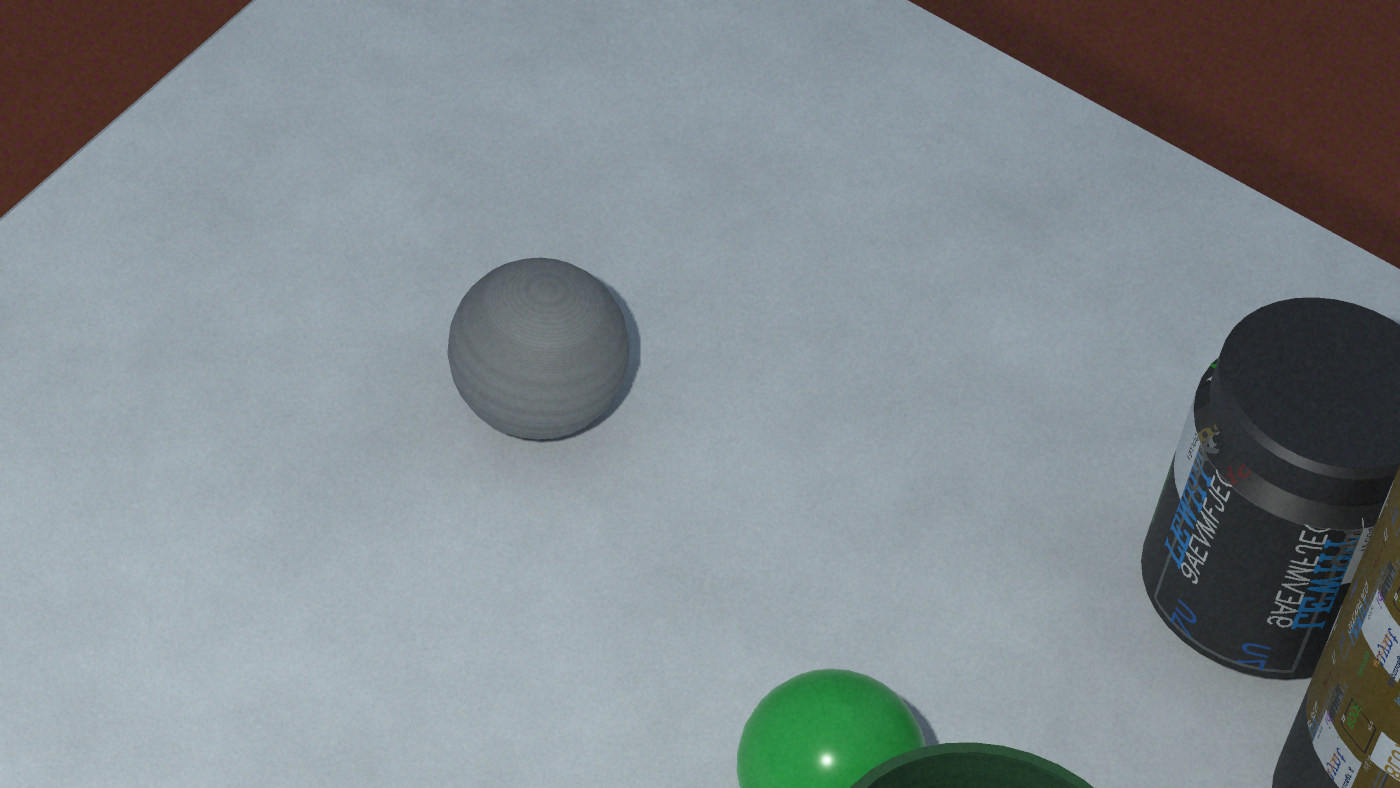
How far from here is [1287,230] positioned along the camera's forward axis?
48.46 inches

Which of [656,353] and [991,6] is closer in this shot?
[656,353]

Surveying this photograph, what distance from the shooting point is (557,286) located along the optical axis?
110.7 centimetres

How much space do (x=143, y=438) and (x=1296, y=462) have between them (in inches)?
12.84

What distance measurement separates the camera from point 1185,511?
108.7 centimetres

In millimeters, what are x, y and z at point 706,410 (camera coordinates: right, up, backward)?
(2, -5, -1153)

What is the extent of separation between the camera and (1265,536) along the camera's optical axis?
1.064 m

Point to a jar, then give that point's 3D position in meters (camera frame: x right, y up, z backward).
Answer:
[1277, 485], at (0.155, -0.025, -1.053)

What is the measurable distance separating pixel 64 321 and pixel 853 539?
238 millimetres

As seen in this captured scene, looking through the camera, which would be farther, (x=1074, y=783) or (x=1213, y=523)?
(x=1213, y=523)

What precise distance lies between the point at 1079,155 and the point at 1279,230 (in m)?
0.067

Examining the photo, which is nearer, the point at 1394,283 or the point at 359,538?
the point at 359,538

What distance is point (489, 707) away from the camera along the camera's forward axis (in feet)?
3.523

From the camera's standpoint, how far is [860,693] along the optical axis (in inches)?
40.56

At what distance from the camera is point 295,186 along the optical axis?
1.189 m

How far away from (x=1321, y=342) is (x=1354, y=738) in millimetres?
113

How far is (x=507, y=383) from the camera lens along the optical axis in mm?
1102

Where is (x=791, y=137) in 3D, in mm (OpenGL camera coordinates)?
(29, 80, -1230)
